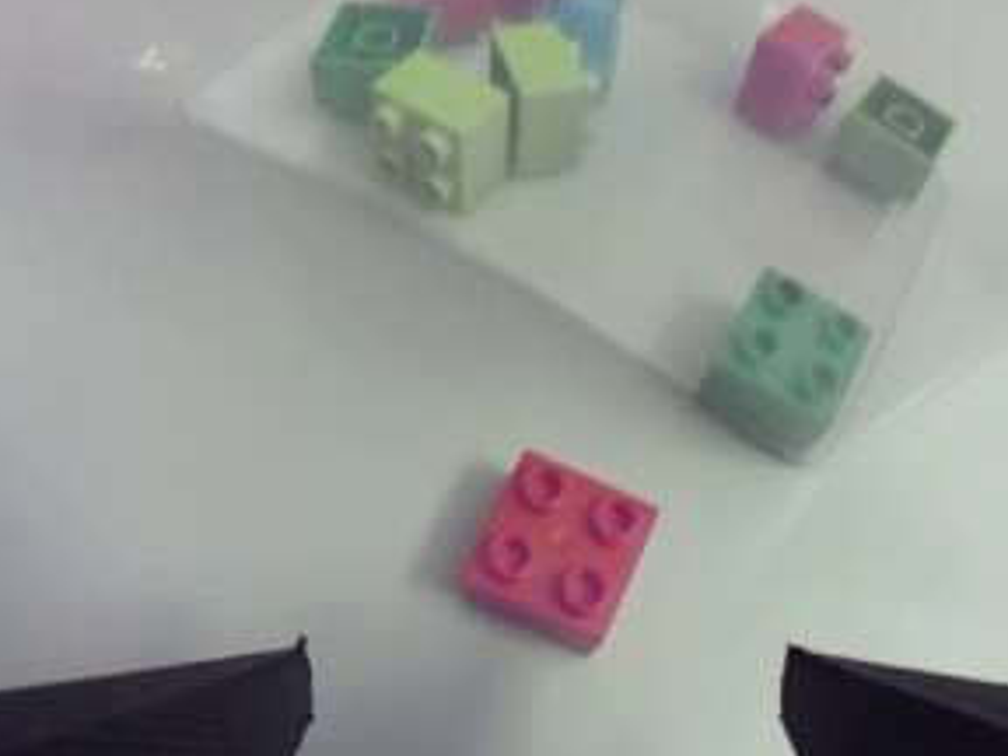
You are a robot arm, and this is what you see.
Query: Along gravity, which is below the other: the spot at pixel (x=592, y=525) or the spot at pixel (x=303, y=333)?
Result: the spot at pixel (x=303, y=333)
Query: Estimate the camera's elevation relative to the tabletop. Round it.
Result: 7 inches
